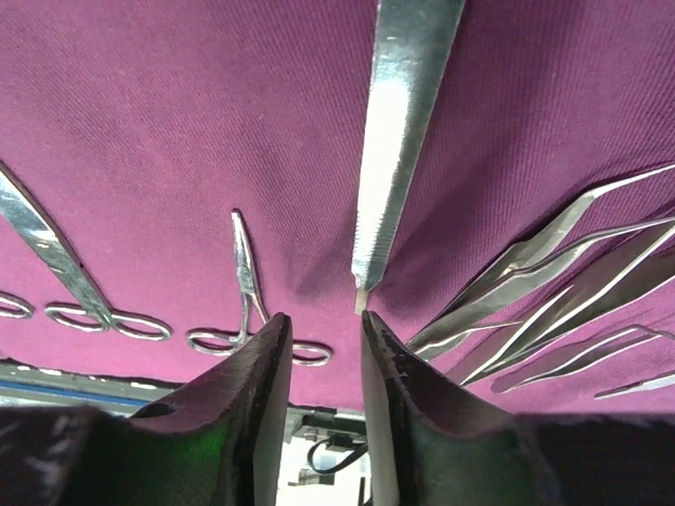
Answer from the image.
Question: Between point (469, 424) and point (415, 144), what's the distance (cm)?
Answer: 4.8 centimetres

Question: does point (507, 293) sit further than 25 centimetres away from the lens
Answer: no

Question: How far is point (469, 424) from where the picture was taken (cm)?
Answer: 6.4 centimetres

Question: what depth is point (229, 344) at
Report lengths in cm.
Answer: 21.2 centimetres

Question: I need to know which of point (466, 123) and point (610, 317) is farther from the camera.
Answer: point (610, 317)

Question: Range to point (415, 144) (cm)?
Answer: 8.4 centimetres

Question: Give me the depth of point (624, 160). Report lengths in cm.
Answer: 8.2 centimetres

